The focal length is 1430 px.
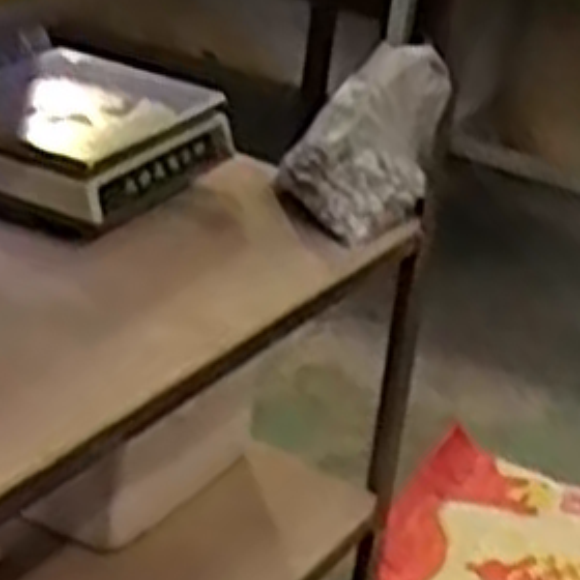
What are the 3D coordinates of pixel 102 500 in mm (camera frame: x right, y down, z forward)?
(-197, 223, 1543)

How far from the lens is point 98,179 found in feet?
4.526

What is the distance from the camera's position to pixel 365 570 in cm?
176.4

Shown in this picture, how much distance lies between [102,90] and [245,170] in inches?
7.32

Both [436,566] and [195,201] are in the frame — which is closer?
[195,201]

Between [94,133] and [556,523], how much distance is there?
3.119ft

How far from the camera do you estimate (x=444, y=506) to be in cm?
207.2

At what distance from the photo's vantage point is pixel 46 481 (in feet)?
3.545

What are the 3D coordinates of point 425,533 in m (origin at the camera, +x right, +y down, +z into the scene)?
(0.193, 0.347, 2.032)

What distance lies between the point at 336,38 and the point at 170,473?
1.386 m

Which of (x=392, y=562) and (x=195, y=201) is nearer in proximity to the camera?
(x=195, y=201)

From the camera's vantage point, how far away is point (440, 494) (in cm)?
209.5

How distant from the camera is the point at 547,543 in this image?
199.6cm

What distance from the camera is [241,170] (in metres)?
1.596

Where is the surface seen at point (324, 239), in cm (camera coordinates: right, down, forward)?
(3.5, -5.2, 147.3)

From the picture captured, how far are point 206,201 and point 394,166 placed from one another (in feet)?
0.666

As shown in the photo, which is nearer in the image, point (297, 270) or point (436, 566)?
point (297, 270)

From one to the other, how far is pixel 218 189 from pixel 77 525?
390mm

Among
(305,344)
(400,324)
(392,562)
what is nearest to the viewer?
(400,324)

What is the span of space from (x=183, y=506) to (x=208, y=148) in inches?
16.99

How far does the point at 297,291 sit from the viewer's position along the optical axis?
1412 millimetres

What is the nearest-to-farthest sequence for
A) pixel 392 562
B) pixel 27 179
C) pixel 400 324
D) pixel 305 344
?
pixel 27 179 → pixel 400 324 → pixel 392 562 → pixel 305 344

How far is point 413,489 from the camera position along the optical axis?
2073 millimetres
